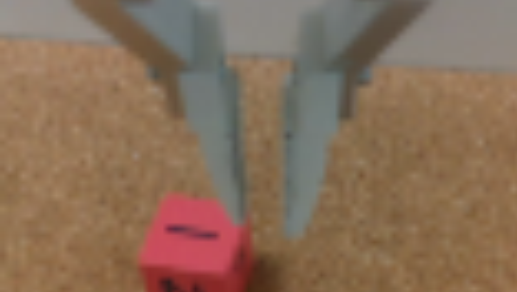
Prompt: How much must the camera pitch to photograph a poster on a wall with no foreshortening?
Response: 45 deg

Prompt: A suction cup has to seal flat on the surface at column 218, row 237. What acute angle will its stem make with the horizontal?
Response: 86 deg

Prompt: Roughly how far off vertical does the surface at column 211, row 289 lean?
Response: 4 deg

